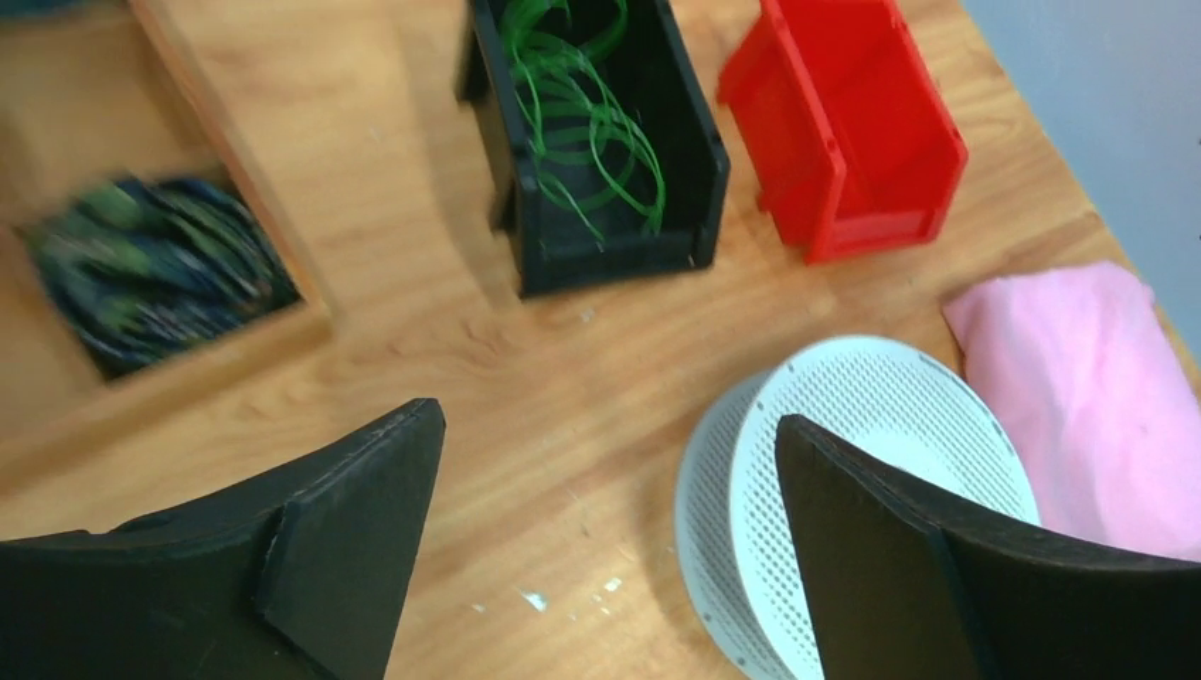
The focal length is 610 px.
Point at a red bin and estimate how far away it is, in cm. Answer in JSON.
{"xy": [832, 53], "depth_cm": 47.0}
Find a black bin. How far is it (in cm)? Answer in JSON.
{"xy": [572, 255], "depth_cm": 32.5}
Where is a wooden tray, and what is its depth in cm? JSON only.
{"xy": [102, 106], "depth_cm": 30.7}
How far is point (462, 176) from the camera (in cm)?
36.7
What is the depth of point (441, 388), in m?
0.33
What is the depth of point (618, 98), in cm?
40.9
